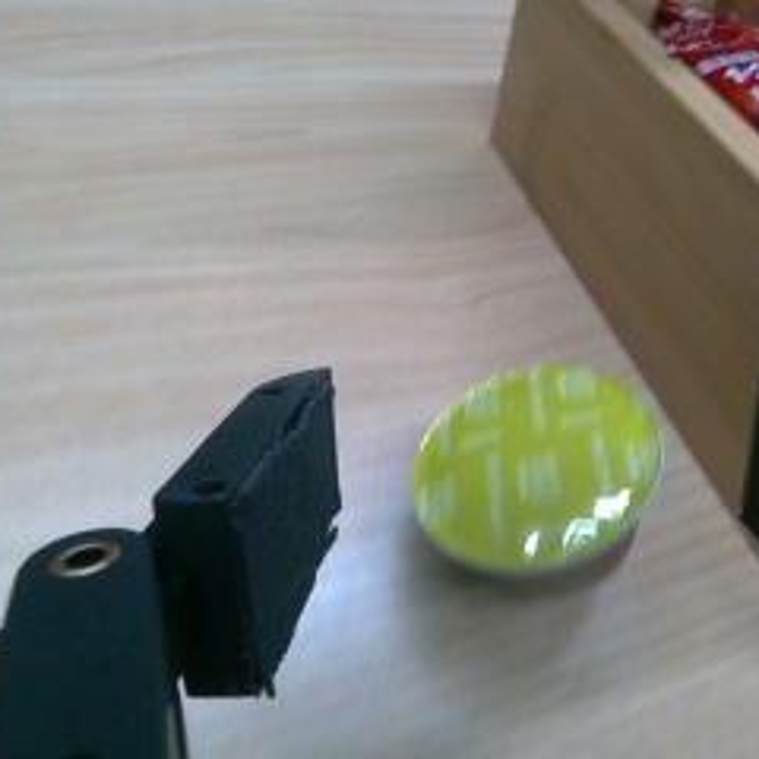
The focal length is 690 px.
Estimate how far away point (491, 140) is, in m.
0.286
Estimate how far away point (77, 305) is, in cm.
19.4
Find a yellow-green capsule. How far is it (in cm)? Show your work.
Position in the image: (536, 469)
Endpoints: (412, 469), (659, 469)
Apparent size = 659 - 412 = 247 px
Actual size: about 5.3 cm
Distance from the camera = focal length * actual size / apparent size = 690 * 5.3 / 247 = 14.8 cm
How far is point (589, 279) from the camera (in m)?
0.233
